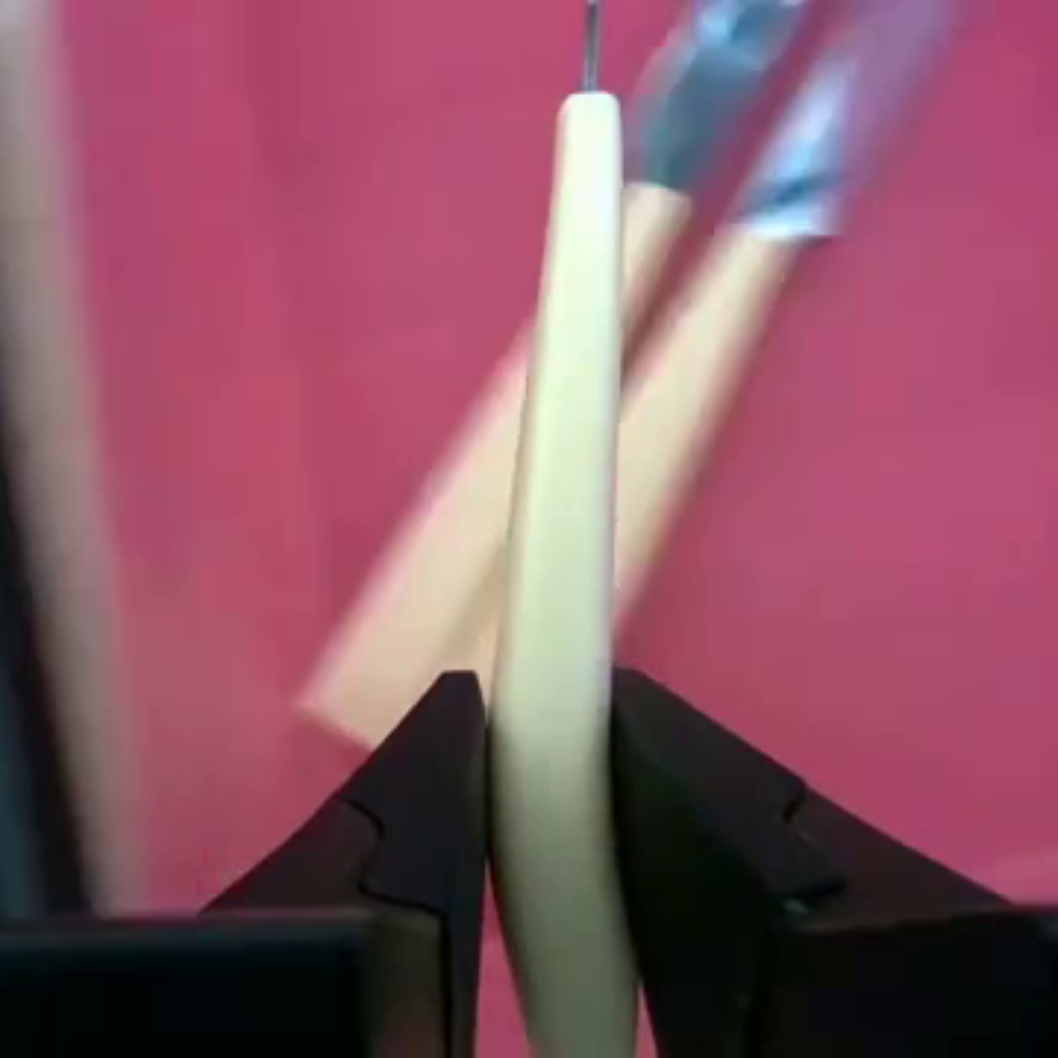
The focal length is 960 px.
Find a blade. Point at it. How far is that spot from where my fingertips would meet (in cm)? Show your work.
Where the fingertips would meet: at (528, 705), depth ≈ 11.0 cm
Blade: at (859, 86), depth ≈ 17.7 cm
Ahead = object depth - fingertip depth = 17.7 - 11.0 = 6.7 cm
Right of the fingertips ≈ 6.8 cm
Down from the fingertips ≈ -10.4 cm
Distance = sqrt(ahead^2 + right^2 + down^2) = sqrt(6.7^2 + 6.8^2 + (-10.4)^2) = 14.1 cm
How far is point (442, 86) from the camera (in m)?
0.188
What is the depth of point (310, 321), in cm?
18.4
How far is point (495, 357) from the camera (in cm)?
17.8
